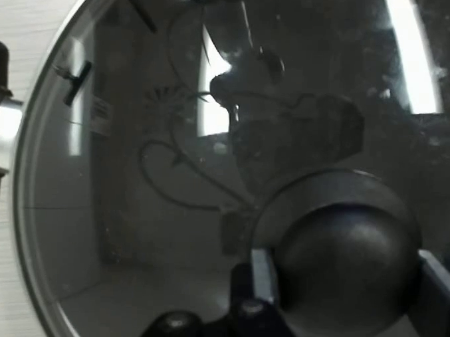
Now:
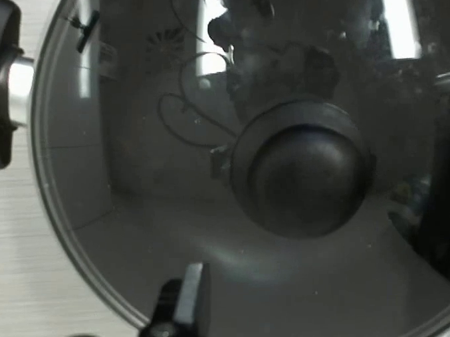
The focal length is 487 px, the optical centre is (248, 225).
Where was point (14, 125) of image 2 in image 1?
[1, 171]
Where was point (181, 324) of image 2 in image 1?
on the gripper
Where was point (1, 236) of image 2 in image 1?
out of view
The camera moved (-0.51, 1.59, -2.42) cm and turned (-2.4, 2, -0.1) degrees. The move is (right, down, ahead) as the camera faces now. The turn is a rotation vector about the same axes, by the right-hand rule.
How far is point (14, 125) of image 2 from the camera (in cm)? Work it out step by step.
In image 1: (1, 171)
Lens distortion: small
Without the rotation = (1, 171) rotated by (2.4, -2, 0.1) degrees = (-22, 149)
Disparity in x = -22 - 14 = -36 px
Pixels from centre = -22 - 248 = -270 px
Depth = (focal length * move right - pixels from centre * move ahead) / disparity = (487 * (-0.51) - (-270) * (-2.42)) / (-36) = (-248.37 - 653.4) / (-36) = -901.77 / (-36) = 25.0 cm
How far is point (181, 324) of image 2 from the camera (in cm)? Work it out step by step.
In image 1: it moves with the camera, so can't triangulate
Estimated depth: about 11.9 cm
